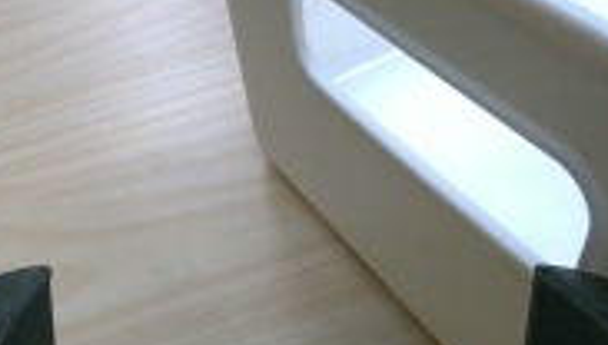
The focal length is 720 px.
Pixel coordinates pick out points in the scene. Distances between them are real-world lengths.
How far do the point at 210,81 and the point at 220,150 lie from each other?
3.5cm

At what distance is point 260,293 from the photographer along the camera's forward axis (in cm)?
17.7

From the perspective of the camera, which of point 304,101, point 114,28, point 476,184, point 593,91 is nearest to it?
point 593,91

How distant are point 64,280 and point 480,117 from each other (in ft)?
0.406

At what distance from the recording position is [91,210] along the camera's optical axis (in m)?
0.201

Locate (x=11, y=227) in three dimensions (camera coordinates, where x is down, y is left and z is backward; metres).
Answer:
(0.015, 0.083, -0.198)

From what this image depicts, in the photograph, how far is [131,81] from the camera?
0.244m

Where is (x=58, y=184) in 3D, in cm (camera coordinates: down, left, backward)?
(0.3, 7.3, -21.0)

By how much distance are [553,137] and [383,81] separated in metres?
0.135

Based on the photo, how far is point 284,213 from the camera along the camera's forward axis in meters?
0.196

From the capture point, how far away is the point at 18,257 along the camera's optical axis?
19.0 centimetres

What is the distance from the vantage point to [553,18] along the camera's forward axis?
0.085 meters

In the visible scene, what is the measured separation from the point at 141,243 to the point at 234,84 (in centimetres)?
7.0

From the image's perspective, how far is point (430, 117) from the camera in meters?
0.214

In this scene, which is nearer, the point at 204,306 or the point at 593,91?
the point at 593,91

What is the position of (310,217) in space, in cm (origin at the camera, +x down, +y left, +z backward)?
(1.2, -0.1, -19.4)

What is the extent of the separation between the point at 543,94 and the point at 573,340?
29 mm

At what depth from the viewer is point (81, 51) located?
0.259 m

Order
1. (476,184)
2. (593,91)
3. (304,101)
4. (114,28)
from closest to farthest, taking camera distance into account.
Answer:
(593,91) < (304,101) < (476,184) < (114,28)

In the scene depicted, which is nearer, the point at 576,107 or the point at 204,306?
the point at 576,107

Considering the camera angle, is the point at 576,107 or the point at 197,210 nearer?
the point at 576,107

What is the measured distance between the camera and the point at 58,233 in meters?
0.196

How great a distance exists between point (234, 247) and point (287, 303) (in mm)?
23
